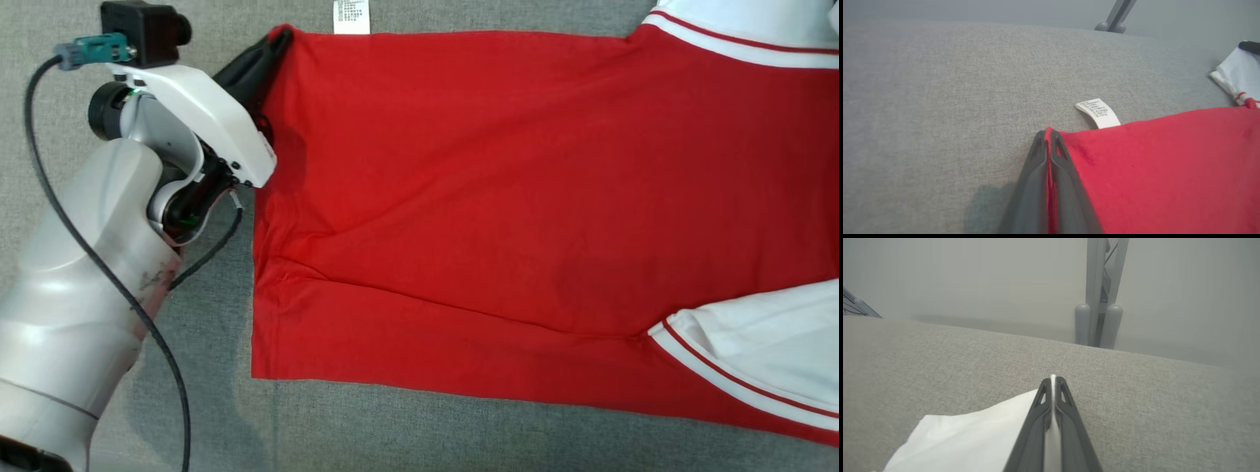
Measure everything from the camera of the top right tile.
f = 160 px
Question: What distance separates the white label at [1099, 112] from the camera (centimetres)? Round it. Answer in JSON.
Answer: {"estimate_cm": 13}

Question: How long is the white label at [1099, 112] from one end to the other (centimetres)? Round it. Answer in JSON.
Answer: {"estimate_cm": 3}

